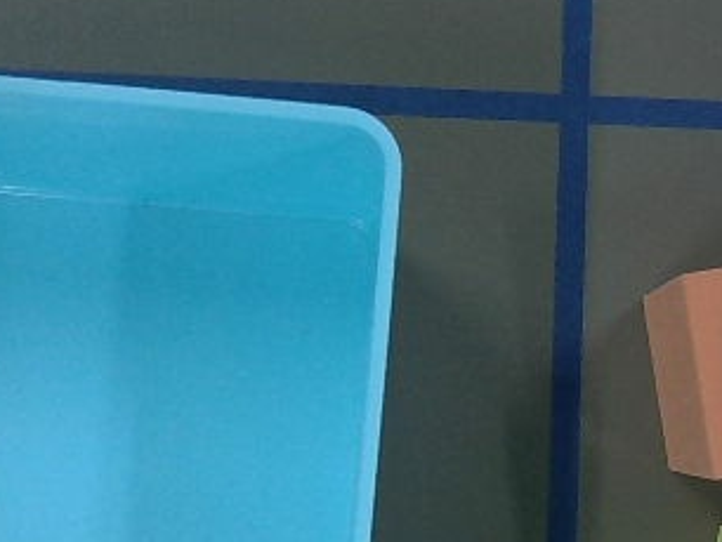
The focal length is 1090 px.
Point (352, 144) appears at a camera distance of 29.5 cm.
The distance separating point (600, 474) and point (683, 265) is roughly 7.8 cm.
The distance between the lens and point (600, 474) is 36.2 cm.
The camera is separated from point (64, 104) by 28.9 cm.
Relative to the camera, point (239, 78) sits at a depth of 38.6 cm.
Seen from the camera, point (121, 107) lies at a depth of 28.7 cm.
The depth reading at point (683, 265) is 37.0 cm.
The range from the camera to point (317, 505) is 36.5 cm.
